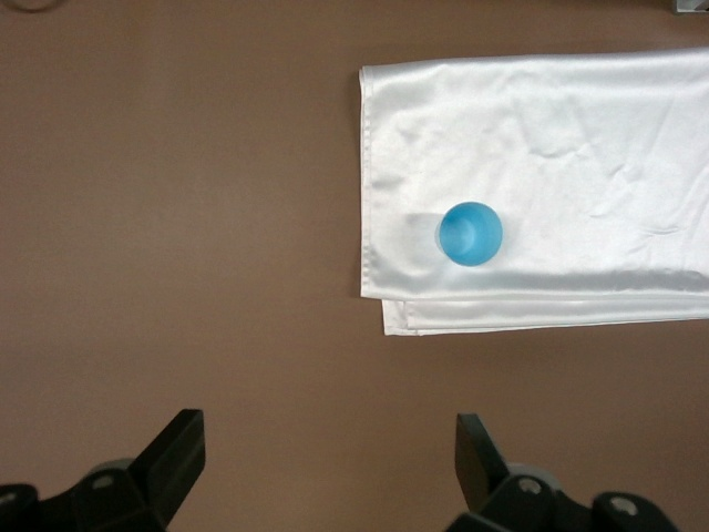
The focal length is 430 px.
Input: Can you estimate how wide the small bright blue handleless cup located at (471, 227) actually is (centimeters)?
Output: 7.9 cm
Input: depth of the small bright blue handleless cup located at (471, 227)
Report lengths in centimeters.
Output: 53.9 cm
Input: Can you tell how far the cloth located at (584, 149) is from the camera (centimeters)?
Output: 57.3 cm
